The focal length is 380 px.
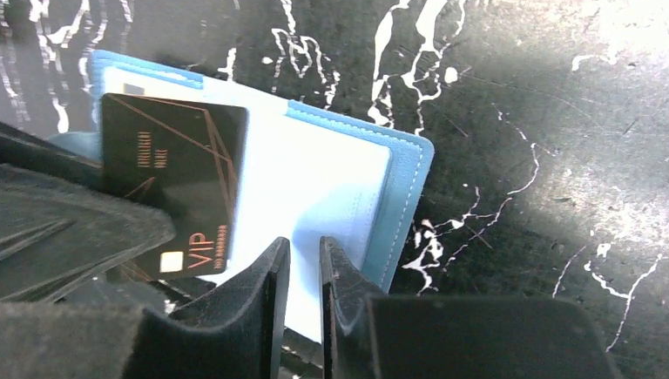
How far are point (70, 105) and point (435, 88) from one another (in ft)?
0.68

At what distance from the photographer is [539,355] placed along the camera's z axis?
31mm

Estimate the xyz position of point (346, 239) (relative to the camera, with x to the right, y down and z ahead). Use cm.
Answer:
(0.5, 2.0, 15.1)

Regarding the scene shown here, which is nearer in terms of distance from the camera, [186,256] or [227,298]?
[227,298]

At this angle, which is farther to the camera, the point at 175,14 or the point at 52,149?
the point at 175,14

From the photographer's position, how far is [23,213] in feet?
0.37

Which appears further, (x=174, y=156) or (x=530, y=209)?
(x=174, y=156)

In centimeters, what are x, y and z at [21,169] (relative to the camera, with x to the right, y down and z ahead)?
(-10.5, -0.7, 12.2)

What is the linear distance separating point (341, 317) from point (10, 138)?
13.8 centimetres

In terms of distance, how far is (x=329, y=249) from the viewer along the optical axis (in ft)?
0.42

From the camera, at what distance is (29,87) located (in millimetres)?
229

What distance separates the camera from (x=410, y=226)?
145 mm

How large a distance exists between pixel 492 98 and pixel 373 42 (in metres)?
0.04

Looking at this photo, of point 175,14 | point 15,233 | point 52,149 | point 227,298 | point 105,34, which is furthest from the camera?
point 105,34

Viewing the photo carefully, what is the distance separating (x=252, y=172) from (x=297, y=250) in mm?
39

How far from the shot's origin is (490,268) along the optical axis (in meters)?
0.14

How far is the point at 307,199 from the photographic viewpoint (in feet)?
0.51

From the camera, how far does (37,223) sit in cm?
11.6

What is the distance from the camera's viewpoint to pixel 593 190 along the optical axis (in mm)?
117

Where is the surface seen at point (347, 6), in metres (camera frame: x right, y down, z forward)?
(0.004, -0.064, 0.134)

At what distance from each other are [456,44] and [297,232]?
9.3 centimetres

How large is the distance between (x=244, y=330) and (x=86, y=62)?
7.86 inches

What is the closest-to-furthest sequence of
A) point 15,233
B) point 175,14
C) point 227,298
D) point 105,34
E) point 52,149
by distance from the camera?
point 227,298
point 15,233
point 52,149
point 175,14
point 105,34
